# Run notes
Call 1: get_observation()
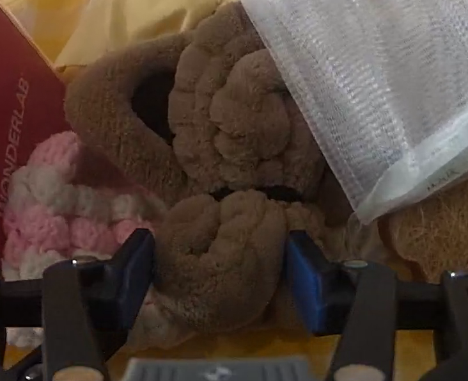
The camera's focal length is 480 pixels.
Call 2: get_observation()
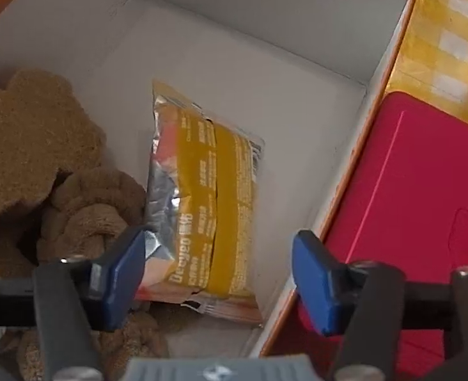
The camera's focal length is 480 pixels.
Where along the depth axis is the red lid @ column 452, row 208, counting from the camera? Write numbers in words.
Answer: Nineteen centimetres.
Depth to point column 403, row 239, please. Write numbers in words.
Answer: Nineteen centimetres.
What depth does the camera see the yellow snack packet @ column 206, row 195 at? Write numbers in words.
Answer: Twenty-five centimetres.
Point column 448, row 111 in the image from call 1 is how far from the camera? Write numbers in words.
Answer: Fourteen centimetres.
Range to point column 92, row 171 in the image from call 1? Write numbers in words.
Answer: Eighteen centimetres.
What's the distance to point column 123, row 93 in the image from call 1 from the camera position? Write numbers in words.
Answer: Eighteen centimetres.
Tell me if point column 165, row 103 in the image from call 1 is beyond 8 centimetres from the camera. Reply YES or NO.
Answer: YES.
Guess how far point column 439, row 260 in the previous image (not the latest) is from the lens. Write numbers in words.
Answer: Sixteen centimetres.
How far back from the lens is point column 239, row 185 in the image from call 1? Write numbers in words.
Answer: Seventeen centimetres.
